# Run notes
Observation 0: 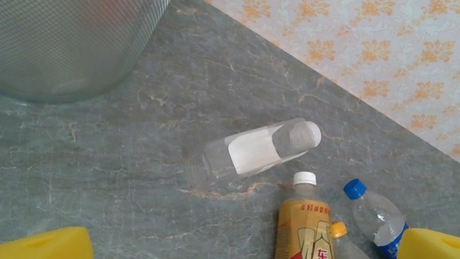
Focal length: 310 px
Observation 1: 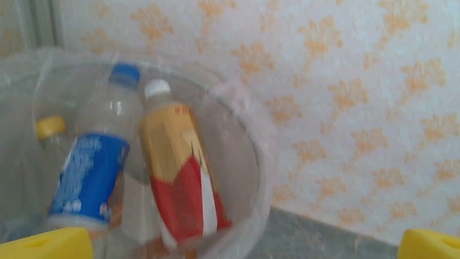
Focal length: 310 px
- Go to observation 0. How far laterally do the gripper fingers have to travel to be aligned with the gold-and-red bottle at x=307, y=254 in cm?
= 7.1 to the right
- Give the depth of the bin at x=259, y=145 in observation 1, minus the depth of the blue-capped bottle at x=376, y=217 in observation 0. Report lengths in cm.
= -14.5
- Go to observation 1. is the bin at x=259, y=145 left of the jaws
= No.
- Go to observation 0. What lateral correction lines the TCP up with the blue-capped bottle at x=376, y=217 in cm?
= 19.5 to the right
